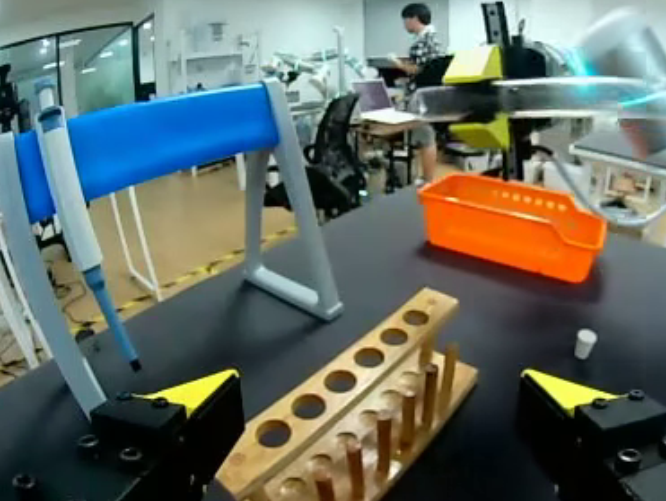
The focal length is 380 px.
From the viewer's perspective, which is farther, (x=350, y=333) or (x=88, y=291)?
(x=88, y=291)

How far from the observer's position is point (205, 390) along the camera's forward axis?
9.1 cm

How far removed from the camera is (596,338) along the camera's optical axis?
36.1 centimetres

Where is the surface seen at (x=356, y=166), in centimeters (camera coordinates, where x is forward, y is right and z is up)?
(199.1, 12.0, 44.7)

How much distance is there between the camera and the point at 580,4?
328.9cm

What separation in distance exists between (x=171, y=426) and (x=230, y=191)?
3746mm

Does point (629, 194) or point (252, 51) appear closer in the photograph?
point (629, 194)

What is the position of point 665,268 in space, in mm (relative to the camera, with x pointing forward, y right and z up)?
(468, 562, -37)

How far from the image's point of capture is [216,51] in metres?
4.209

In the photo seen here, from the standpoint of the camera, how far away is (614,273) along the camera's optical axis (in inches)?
18.73

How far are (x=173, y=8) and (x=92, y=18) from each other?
1.550m

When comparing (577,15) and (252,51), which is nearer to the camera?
(577,15)

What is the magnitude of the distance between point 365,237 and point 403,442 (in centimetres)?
42.0

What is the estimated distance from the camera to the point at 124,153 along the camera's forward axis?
273 millimetres

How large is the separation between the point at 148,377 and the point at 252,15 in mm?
5411

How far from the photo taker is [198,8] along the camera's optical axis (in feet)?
12.876

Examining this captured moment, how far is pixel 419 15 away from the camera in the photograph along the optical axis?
2.480 m
